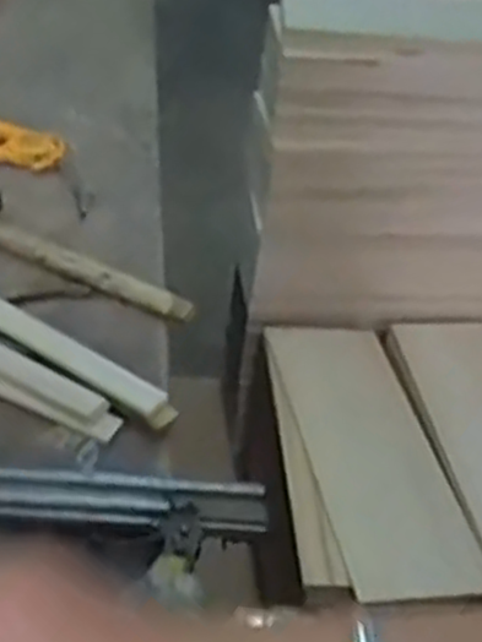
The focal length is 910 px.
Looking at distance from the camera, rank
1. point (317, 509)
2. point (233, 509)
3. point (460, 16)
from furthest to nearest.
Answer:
point (460, 16) > point (317, 509) > point (233, 509)

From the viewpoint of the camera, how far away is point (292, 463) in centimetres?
70.7

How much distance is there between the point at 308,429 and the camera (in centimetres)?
72.9

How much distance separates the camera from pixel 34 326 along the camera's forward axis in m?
0.670

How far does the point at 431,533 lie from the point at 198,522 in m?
0.204

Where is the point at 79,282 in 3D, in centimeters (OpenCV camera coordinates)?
(-13.4, -3.2, 74.2)

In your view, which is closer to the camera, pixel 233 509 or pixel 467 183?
pixel 233 509

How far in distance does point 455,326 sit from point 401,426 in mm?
165

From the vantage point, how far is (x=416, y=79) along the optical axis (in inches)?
28.18

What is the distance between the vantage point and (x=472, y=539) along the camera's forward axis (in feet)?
2.194

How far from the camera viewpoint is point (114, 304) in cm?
72.7

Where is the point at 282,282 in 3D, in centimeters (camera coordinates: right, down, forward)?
(3.7, -3.5, 83.0)

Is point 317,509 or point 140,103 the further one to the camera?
point 140,103

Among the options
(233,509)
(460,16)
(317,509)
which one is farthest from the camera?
(460,16)

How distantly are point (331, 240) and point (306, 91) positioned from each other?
5.45 inches

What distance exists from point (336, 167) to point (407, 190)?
0.216 ft

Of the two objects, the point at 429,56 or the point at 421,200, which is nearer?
the point at 429,56

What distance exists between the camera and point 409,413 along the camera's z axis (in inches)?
30.19

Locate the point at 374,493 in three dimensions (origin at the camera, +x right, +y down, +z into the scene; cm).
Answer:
(9.8, 12.7, 68.3)

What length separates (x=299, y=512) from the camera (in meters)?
0.673

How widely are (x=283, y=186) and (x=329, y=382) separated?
0.565 ft

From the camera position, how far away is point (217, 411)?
1039 millimetres

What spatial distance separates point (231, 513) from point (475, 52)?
39.3cm
